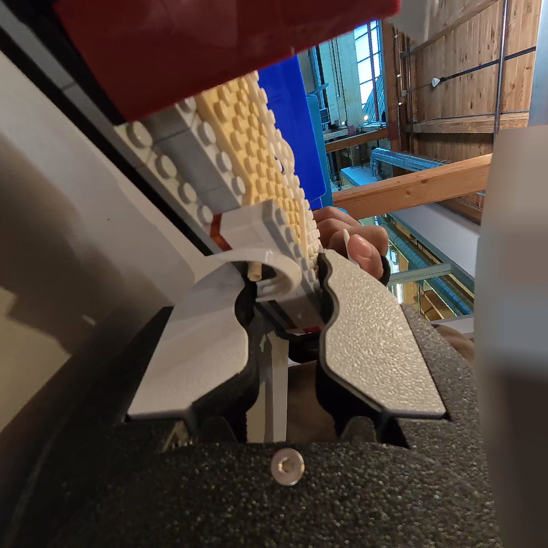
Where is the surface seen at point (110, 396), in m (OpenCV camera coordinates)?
(-0.038, 0.029, 0.068)

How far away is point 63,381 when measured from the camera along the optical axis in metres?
0.083

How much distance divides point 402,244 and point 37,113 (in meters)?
5.045

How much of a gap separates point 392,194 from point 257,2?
1902mm

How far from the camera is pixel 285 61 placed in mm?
346

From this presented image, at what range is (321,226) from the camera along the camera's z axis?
0.214 m

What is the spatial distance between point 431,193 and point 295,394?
5.815 ft

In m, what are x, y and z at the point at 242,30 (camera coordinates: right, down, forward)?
(-0.005, -0.038, 0.045)

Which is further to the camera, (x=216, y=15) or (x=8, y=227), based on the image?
(x=8, y=227)

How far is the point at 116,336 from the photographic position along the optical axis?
0.106 m

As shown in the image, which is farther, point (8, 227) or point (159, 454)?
point (8, 227)

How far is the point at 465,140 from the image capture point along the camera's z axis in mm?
3896

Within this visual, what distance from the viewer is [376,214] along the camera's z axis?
1.792 meters

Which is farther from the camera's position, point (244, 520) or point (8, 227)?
point (8, 227)

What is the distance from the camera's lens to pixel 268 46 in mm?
46

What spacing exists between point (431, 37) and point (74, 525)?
19.779ft

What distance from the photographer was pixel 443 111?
4488 mm

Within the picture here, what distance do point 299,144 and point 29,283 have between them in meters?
0.335

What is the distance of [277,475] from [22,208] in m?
0.096

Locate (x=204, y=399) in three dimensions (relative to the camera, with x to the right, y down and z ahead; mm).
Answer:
(-16, 29, 66)

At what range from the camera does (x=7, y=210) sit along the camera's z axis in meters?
0.079
